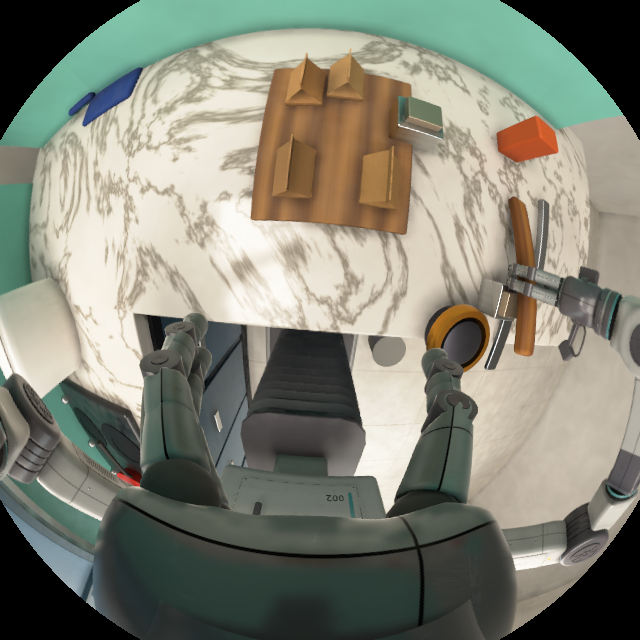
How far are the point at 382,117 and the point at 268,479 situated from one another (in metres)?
0.686

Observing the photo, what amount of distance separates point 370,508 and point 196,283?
52.5cm

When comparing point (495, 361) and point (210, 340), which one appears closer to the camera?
point (495, 361)

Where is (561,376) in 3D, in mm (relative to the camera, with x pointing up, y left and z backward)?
(-761, -3253, -1609)

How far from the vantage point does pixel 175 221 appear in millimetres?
292

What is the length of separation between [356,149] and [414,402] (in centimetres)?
176.2

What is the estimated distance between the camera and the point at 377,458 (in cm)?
184.1

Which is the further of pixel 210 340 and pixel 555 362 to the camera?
pixel 555 362

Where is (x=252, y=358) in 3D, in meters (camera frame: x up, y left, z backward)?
(-0.262, 0.459, -1.440)

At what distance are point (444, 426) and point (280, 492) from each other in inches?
16.92

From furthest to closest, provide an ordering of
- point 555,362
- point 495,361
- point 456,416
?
point 555,362
point 495,361
point 456,416

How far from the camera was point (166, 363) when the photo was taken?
2.54 inches

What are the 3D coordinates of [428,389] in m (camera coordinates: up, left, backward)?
(-0.034, -0.054, -0.097)

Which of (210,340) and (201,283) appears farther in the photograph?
(210,340)

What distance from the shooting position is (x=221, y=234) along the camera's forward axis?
304mm

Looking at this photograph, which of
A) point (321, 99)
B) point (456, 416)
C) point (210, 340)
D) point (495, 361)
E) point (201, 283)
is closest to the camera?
point (456, 416)

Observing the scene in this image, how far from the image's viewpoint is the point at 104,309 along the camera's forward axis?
1.132ft

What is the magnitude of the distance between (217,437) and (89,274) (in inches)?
34.86

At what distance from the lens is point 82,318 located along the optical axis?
0.353 m

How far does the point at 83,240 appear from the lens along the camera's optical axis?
0.933ft

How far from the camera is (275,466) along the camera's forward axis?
0.465m

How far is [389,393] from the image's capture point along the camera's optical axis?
1.542m

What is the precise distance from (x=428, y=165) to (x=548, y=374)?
119.06 inches
